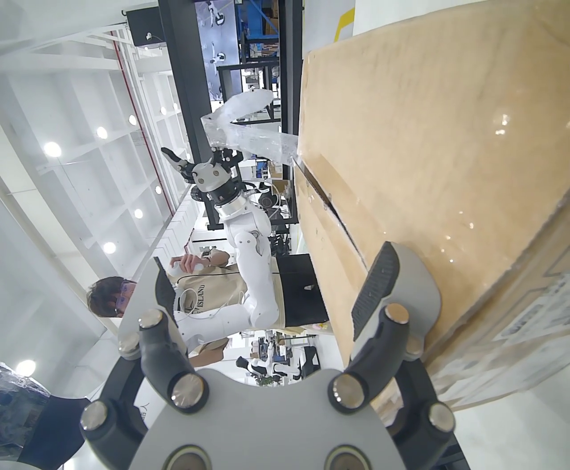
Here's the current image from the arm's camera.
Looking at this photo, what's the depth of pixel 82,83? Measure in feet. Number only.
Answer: 12
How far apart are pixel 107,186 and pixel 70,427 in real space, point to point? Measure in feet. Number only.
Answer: 17
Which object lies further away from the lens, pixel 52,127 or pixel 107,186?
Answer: pixel 107,186
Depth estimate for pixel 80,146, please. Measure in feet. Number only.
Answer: 12
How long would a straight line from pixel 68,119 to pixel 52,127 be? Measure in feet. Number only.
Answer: 1
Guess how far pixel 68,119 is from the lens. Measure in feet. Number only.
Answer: 11
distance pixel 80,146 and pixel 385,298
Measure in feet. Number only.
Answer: 18
